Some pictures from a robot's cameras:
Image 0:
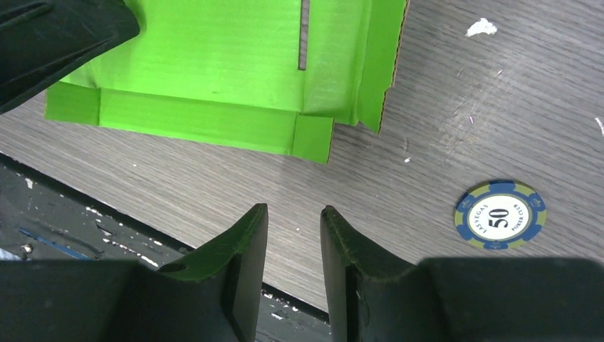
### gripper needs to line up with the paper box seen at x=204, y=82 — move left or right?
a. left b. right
a

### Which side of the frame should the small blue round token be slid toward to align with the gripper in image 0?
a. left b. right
a

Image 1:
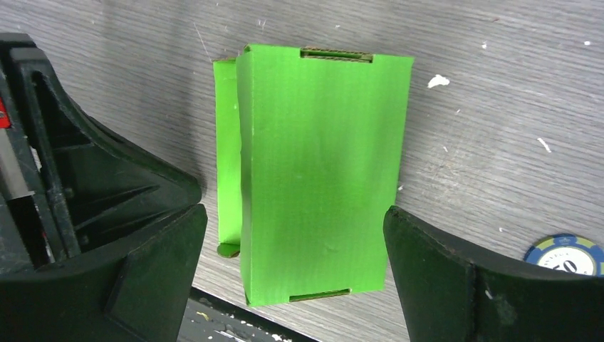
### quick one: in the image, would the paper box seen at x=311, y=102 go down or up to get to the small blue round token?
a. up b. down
b

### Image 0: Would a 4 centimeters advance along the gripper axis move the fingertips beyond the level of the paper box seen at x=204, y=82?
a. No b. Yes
a

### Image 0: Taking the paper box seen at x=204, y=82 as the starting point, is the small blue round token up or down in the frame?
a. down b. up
a

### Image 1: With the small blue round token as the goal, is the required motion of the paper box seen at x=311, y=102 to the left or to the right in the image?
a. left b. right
b

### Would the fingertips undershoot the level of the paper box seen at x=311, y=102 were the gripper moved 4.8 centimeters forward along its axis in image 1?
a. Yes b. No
b

